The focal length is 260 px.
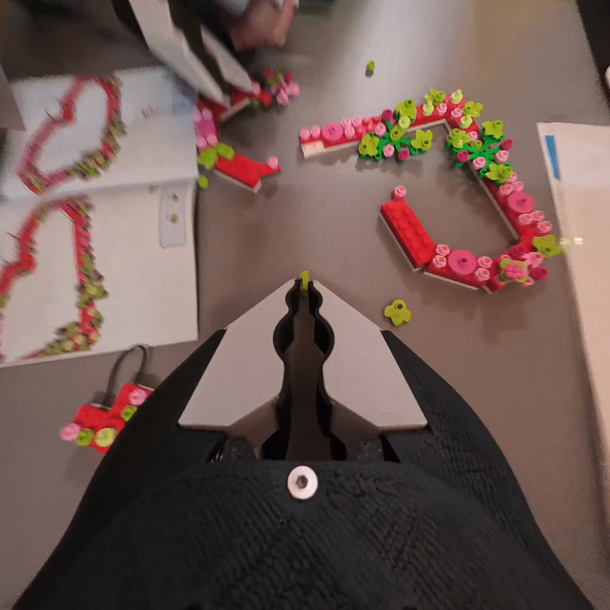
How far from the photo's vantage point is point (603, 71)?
0.21 metres

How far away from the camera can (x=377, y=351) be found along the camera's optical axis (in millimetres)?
87

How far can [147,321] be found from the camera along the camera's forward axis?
157mm

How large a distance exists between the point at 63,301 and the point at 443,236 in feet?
0.82

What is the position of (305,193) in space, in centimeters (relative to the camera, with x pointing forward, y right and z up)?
(18.5, 0.1, 8.0)

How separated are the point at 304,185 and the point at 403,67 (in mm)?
152

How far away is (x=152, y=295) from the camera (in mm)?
161

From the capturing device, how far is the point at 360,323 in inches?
3.91

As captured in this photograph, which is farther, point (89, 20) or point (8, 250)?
point (89, 20)

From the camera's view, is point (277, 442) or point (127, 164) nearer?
point (277, 442)

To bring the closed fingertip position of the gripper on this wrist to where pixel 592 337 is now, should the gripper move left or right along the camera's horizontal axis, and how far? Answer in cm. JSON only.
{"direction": "right", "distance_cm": 16.2}

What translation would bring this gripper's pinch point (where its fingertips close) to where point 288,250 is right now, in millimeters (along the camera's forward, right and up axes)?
(18, -11, 23)

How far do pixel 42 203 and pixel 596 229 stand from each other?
37.9 centimetres

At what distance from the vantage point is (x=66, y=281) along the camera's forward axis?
0.17m

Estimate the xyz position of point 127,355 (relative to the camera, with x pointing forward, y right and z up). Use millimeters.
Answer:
(152, -105, -30)

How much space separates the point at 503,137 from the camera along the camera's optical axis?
0.18 metres

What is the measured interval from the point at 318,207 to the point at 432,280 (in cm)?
9.0

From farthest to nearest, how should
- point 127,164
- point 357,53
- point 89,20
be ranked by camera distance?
point 89,20
point 357,53
point 127,164

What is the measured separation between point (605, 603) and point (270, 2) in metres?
0.36

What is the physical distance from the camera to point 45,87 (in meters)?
0.23

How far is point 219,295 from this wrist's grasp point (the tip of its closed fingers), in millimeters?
55

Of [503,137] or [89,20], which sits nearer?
[503,137]

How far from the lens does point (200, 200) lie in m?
0.19

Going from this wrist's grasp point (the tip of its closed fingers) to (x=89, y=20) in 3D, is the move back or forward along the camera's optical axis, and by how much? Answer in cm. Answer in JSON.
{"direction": "forward", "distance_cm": 10.4}

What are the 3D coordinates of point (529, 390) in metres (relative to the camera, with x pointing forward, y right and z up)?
(0.138, 0.121, -0.046)

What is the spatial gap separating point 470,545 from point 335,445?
0.10 metres

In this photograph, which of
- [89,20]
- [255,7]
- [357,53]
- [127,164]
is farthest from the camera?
[89,20]
